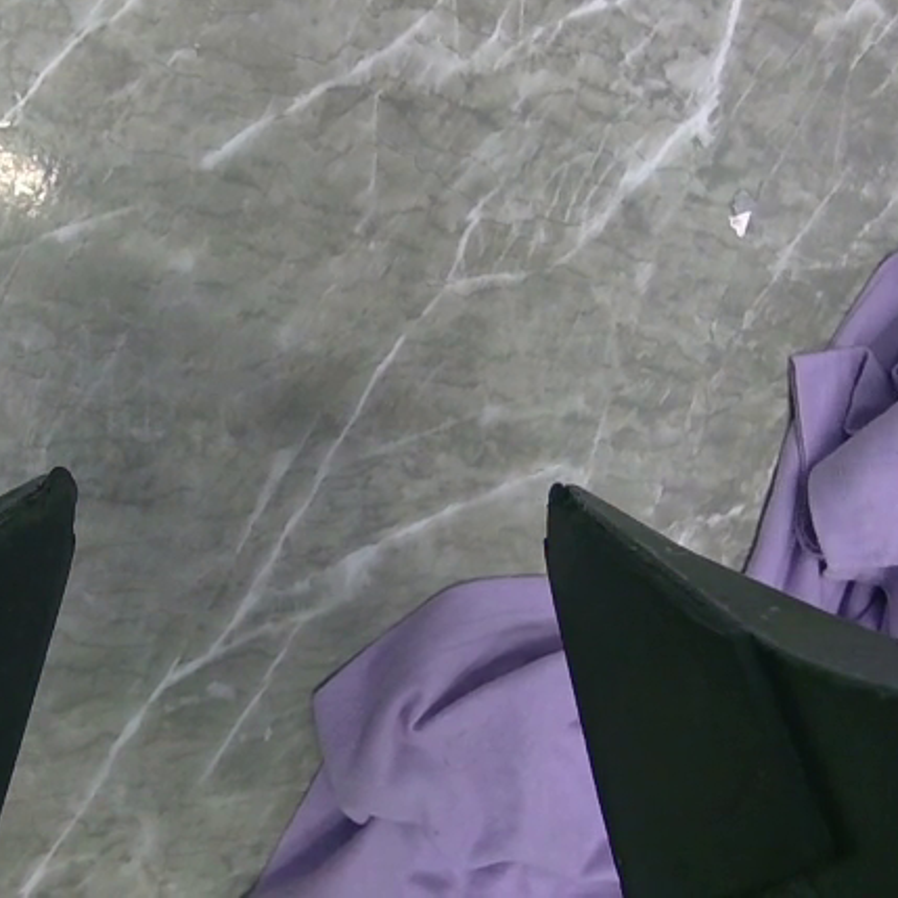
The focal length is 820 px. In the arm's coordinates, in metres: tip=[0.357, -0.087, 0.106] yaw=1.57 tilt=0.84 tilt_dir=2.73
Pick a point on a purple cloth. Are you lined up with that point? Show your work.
Purple cloth: at (453, 788)
Going straight down, the gripper lands at: (192, 422)
Error right in the image ≈ 0.082 m
Error up in the image ≈ -0.126 m
Image right, in the arm's axes = (cos(yaw), sin(yaw)) = (cos(1.57), sin(1.57)) = (0.001, 1.000)
Image up, in the arm's axes = (-sin(yaw), cos(yaw)) = (-1.000, 0.001)
Move = error right · image right + error up · image up = 0.082 · (0.001, 1.000) + (-0.126) · (-1.000, 0.001) = (0.126, 0.082) m
Goal = tip + move = (0.357, -0.087) + (0.126, 0.082) = (0.483, -0.005) m
Length of the move = √(0.126² + 0.082²) = 0.150 m
Lined up (within 0.02 m)? 0.150 ≥ 0.02, so no
